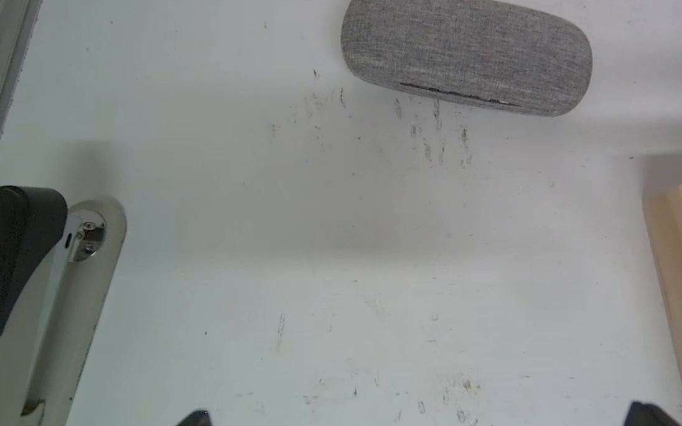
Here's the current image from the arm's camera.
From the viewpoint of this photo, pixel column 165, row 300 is 27 centimetres away.
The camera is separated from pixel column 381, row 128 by 27 centimetres.
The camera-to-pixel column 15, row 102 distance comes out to 32 centimetres.
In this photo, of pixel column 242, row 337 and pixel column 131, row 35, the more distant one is pixel column 131, row 35.
